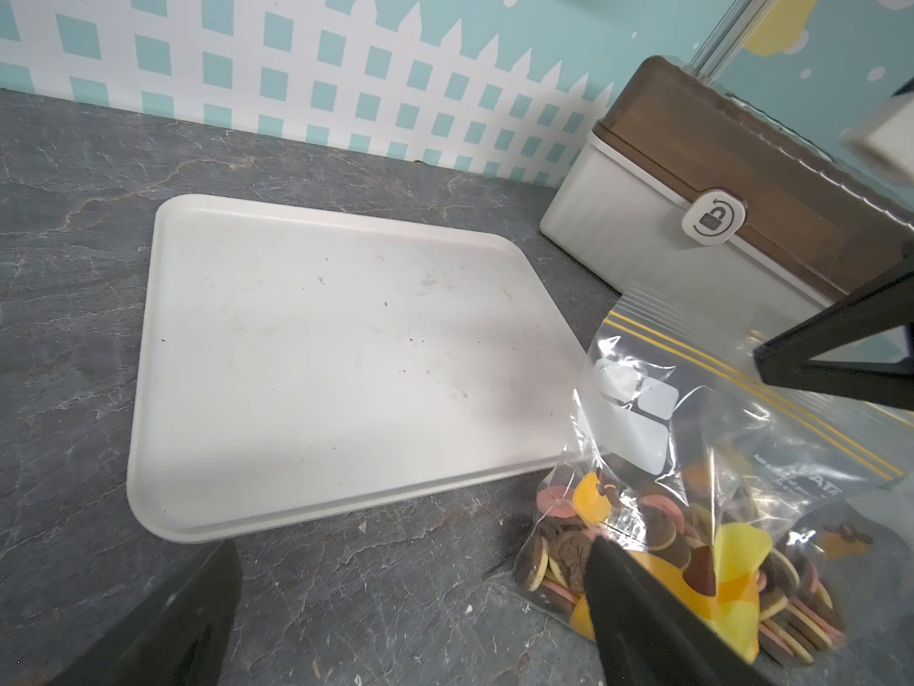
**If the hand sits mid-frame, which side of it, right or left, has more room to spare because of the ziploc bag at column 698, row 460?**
Left

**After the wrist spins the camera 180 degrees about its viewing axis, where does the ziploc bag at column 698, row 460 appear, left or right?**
Left

